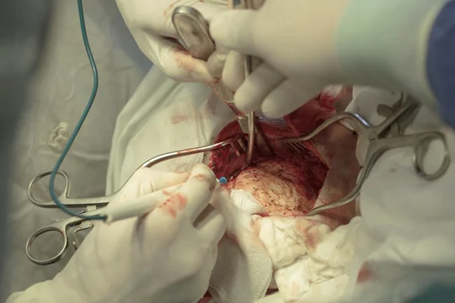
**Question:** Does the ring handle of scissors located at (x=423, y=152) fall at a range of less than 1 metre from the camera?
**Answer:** yes

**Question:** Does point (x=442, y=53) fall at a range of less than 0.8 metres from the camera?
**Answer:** yes

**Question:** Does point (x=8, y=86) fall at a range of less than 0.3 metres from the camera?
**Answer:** no

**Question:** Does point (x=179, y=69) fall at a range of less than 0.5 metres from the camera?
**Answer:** no

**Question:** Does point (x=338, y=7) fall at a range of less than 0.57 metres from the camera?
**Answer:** yes

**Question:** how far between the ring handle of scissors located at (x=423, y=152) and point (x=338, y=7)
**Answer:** Approximately 0.127 metres.

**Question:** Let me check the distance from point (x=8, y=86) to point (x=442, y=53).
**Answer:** 0.499 metres or so.

